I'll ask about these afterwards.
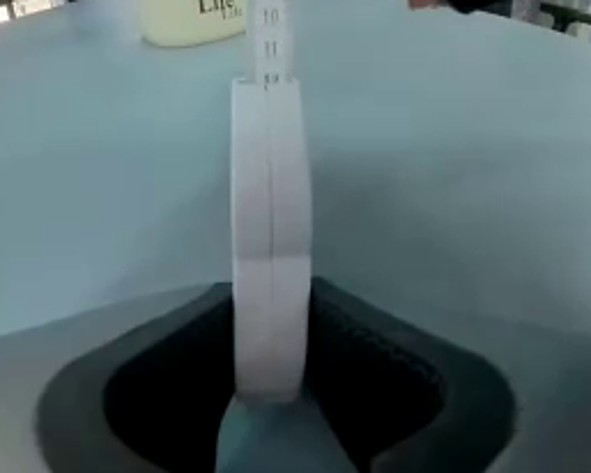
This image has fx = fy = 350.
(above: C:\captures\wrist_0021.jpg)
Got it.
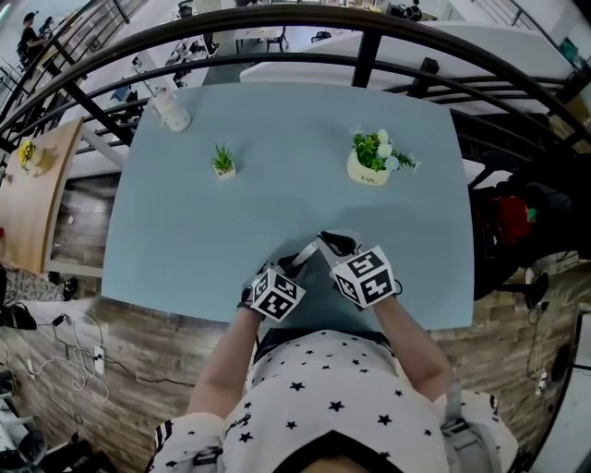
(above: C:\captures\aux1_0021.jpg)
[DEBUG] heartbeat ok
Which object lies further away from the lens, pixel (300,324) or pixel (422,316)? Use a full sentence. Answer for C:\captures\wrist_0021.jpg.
Between pixel (300,324) and pixel (422,316), the more distant from the lens is pixel (422,316).

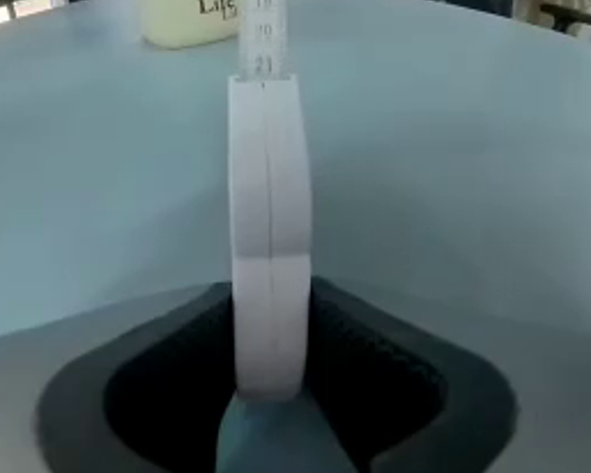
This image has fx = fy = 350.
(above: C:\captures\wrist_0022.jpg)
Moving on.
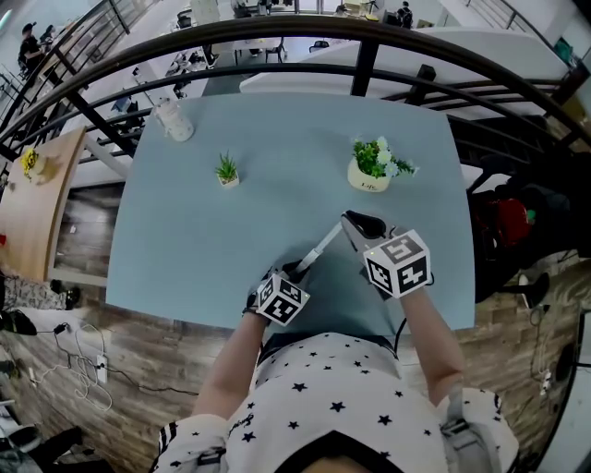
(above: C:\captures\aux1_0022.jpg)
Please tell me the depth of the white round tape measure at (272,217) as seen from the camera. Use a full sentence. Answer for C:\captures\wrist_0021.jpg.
From where the picture was taken, the white round tape measure at (272,217) is about 9.7 centimetres away.

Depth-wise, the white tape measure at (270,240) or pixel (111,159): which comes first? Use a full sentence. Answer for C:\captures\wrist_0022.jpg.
Looking at the white tape measure at (270,240) and pixel (111,159), the camera sits closer to the white tape measure at (270,240).

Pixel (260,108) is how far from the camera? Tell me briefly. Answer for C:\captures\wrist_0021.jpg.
Pixel (260,108) is at a depth of 9.4 centimetres.

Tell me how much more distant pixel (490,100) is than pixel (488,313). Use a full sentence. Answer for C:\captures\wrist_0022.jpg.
Pixel (490,100) sits deeper in the scene than pixel (488,313), by 10.4 centimetres.

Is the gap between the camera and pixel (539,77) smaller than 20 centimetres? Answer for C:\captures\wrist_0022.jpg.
no

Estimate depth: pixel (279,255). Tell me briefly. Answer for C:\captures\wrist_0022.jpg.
Along the camera's viewing axis, pixel (279,255) is 9.7 centimetres out.

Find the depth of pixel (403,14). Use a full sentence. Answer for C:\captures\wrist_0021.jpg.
As far as I can tell, pixel (403,14) is 38.1 centimetres from the camera.

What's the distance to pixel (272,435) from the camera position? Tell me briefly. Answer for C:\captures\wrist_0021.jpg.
Pixel (272,435) appears at a camera distance of 10.7 centimetres.

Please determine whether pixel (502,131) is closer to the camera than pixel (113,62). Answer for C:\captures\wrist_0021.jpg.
yes

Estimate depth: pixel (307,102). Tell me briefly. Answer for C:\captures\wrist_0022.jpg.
Pixel (307,102) lies at roughly 21.5 centimetres from the camera.

